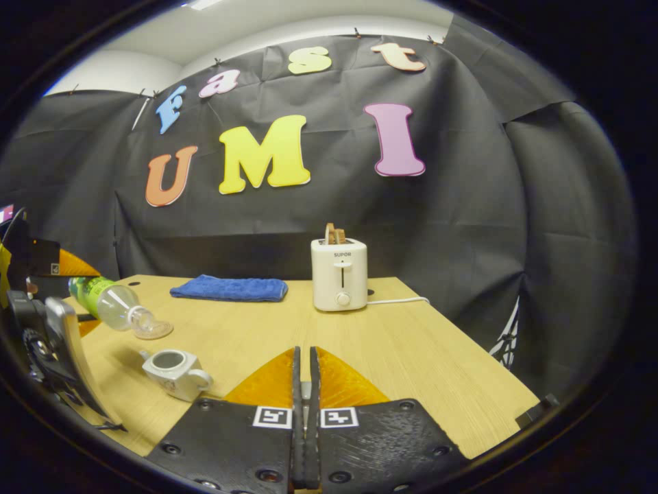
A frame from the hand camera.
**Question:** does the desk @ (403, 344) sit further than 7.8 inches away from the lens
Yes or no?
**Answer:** yes

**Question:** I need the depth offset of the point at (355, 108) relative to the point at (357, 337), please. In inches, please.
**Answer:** roughly 10.4 inches

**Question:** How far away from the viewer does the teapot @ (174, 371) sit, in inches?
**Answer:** roughly 5.8 inches

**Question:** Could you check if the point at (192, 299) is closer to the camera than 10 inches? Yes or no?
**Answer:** no

